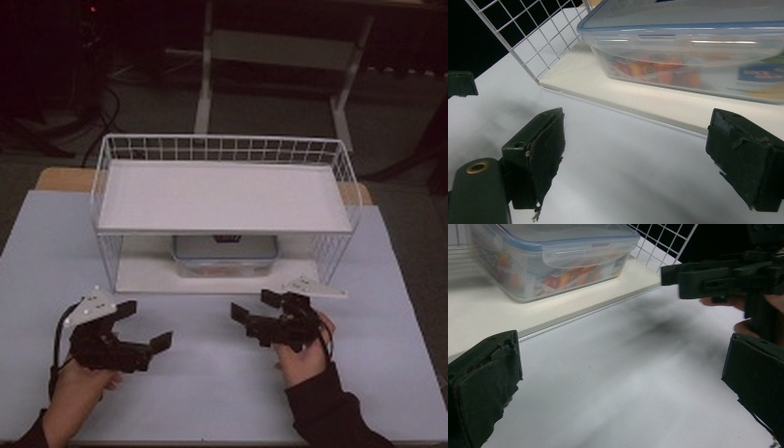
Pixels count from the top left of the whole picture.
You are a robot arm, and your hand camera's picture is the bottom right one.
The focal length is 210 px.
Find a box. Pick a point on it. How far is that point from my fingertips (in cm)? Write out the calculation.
Where the fingertips would meet: pixel (620, 346), depth ≈ 11.4 cm
Box: pixel (552, 255), depth ≈ 19.3 cm
Ahead = object depth - fingertip depth = 19.3 - 11.4 = 7.9 cm
Right of the fingertips ≈ -5.6 cm
Down from the fingertips ≈ -7.8 cm
Distance = sqrt(ahead^2 + right^2 + down^2) = sqrt(7.9^2 + (-5.6)^2 + (-7.8)^2) = 12.4 cm
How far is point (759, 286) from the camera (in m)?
0.178
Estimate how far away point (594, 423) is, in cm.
16.9
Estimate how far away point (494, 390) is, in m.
0.069
